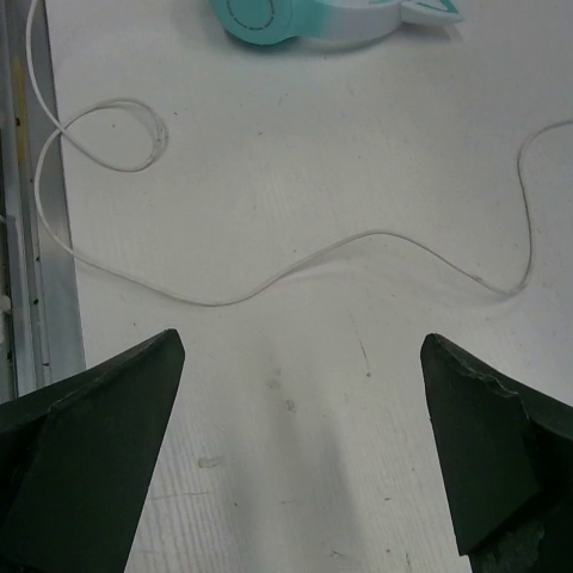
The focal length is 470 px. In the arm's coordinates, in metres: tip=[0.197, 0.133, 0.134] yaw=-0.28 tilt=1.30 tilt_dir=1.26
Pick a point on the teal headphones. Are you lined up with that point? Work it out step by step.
Teal headphones: pixel (254, 20)
Going straight down, the gripper lands at: (290, 410)
Gap right in the image: about -0.034 m
Gap up in the image: about 0.265 m
Image right, in the arm's axes = (cos(yaw), sin(yaw)) = (cos(-0.28), sin(-0.28)) = (0.961, -0.276)
Image up, in the arm's axes = (-sin(yaw), cos(yaw)) = (0.276, 0.961)
Move = gap right * image right + gap up * image up = -0.034 * (0.961, -0.276) + 0.265 * (0.276, 0.961) = (0.040, 0.264) m
Target = tip + move = (0.197, 0.133) + (0.040, 0.264) = (0.237, 0.397) m
Distance to move = sqrt(0.040^2 + 0.264^2) = 0.267 m
Lined up (within 0.02 m)? 0.267 >= 0.02, so no
